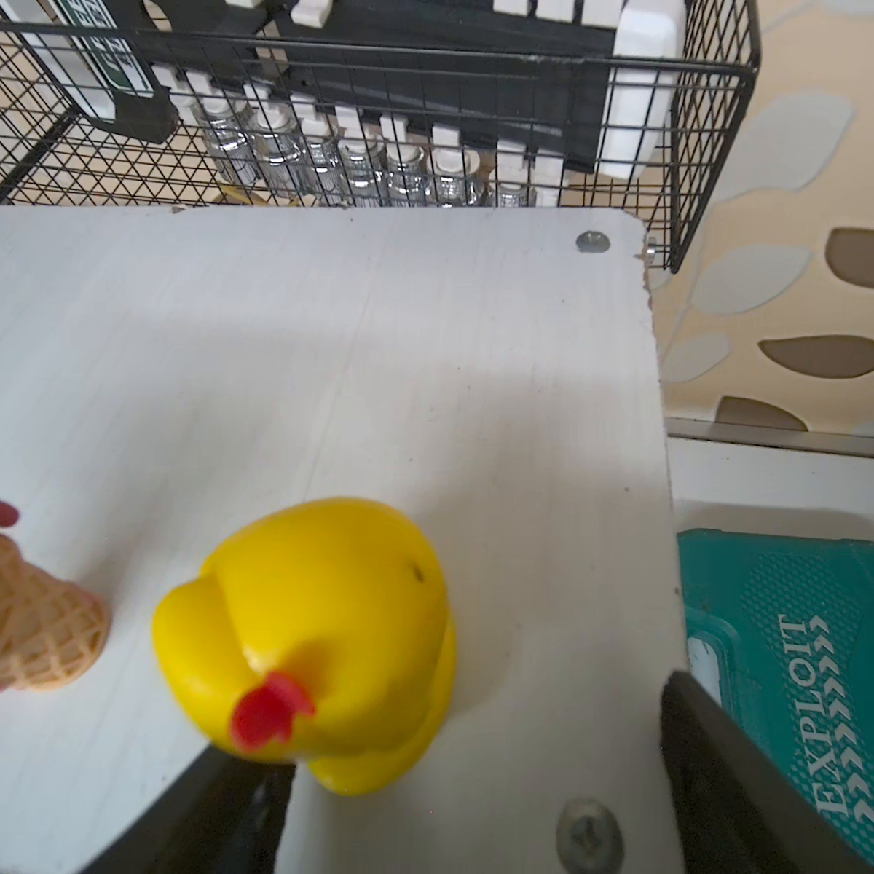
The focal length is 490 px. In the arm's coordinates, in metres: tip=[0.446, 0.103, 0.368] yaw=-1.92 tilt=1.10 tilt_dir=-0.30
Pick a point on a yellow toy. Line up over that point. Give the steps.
Yellow toy: pixel (317, 604)
Going straight down, the gripper lands at: (475, 716)
Gap right in the picture ≈ -0.017 m
Gap up in the picture ≈ 0.006 m
Picture right, in the arm's axes = (cos(yaw), sin(yaw)) = (cos(-1.92), sin(-1.92)) = (-0.342, -0.940)
Picture up, in the arm's axes = (-sin(yaw), cos(yaw)) = (0.940, -0.342)
Move = gap right · picture right + gap up · picture up = -0.017 · (-0.342, -0.940) + 0.006 · (0.940, -0.342) = (0.011, 0.014) m
Target = tip + move = (0.446, 0.103) + (0.011, 0.014) = (0.457, 0.117) m
Distance to move = √(0.011² + 0.014²) = 0.018 m
Lined up before the move (within 0.02 m)? 0.018 < 0.02, so yes
